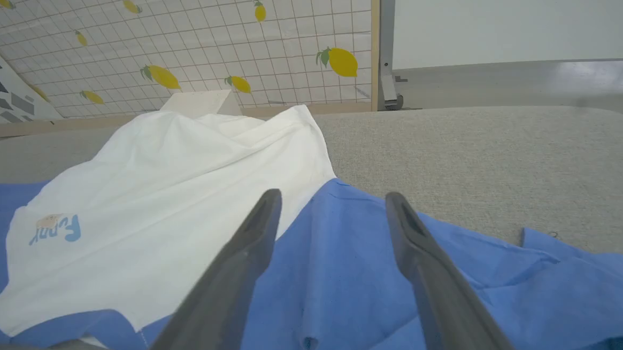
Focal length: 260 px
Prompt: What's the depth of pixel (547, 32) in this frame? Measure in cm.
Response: 70.8 cm

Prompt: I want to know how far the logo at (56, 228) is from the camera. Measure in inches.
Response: 9.9 in

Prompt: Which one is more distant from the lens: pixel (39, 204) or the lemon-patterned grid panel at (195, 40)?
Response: the lemon-patterned grid panel at (195, 40)

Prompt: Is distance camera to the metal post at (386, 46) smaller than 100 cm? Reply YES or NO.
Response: YES

